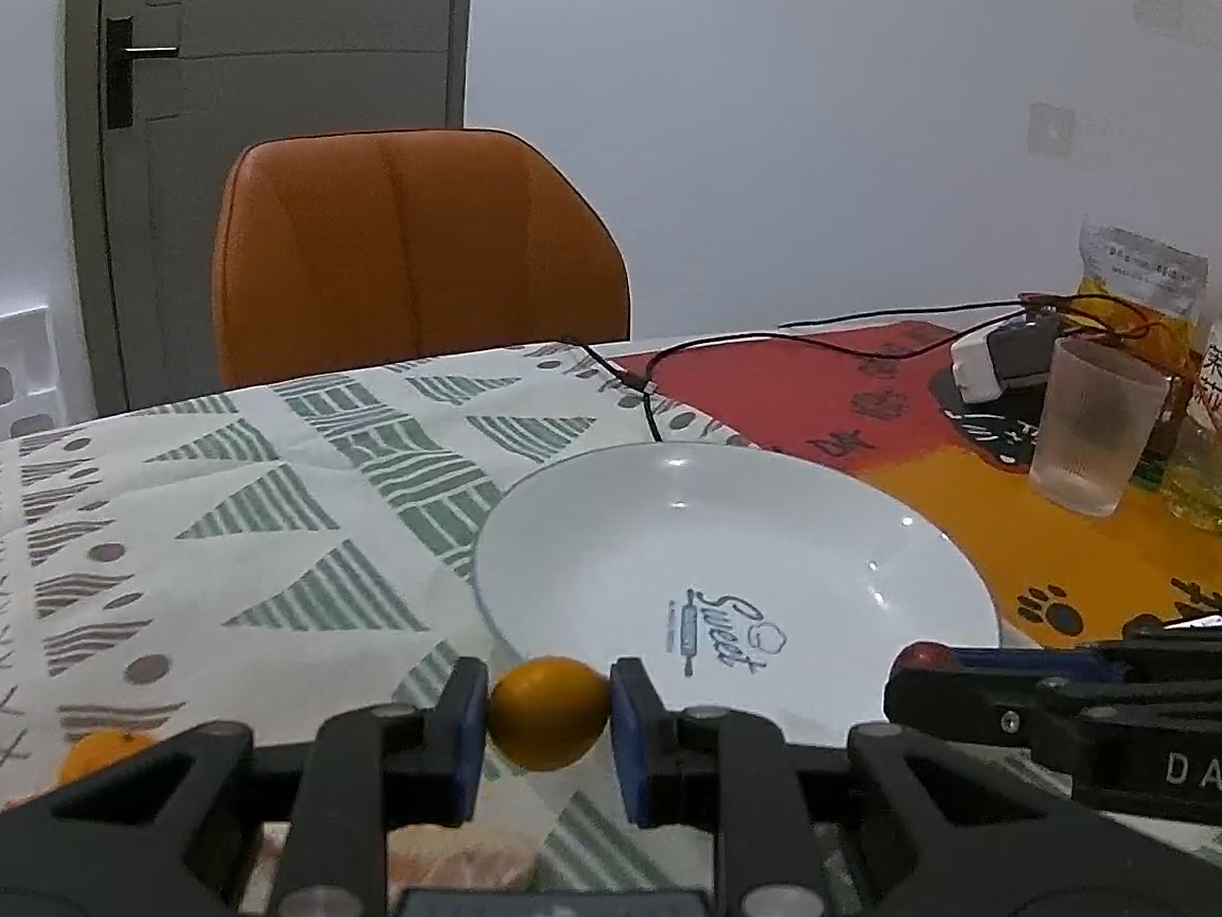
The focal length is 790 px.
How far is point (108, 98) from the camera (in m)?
1.23
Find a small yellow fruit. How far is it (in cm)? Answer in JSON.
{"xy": [546, 716], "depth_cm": 13.6}
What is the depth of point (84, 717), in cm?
23.4
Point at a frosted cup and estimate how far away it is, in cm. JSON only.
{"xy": [1105, 396], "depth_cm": 39.3}
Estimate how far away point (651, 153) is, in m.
1.20
